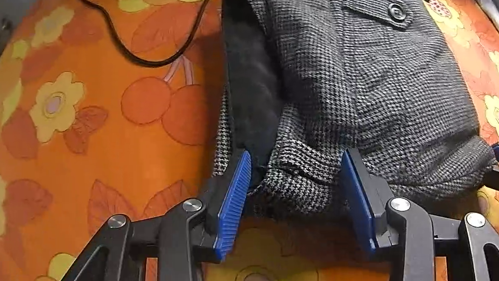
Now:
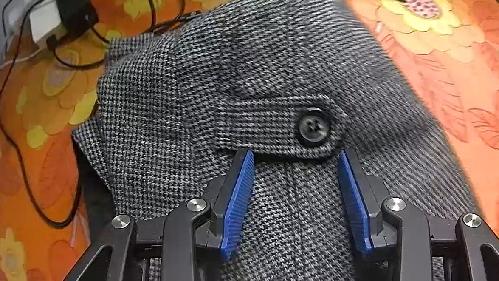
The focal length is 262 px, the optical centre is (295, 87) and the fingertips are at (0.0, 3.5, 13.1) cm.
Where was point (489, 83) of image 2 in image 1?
[478, 64]
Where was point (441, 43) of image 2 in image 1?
[449, 31]
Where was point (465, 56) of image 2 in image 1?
[464, 44]
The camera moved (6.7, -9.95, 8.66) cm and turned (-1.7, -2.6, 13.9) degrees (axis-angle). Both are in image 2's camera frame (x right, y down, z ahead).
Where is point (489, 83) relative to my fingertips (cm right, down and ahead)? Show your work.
Match in image 1: (478, 64)
Lens distortion: too large to triangulate
Estimated depth ≈ 20.2 cm
Right of the camera ≈ 18.8 cm
Down from the camera ≈ -0.4 cm
From the fingertips = (right, down, depth) − fingertips = (18.8, -0.4, 20.2) − (0.0, 3.5, 13.1) = (18.8, -3.9, 7.1) cm
Between the fingers? no
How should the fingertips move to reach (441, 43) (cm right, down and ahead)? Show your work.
Match in image 1: (449, 31)
Lens distortion: too large to triangulate
Estimated depth ≈ 22.8 cm
Right of the camera ≈ 14.4 cm
Down from the camera ≈ -4.4 cm
From the fingertips = (right, down, depth) − fingertips = (14.4, -4.4, 22.8) − (0.0, 3.5, 13.1) = (14.4, -7.9, 9.7) cm
Between the fingers? no
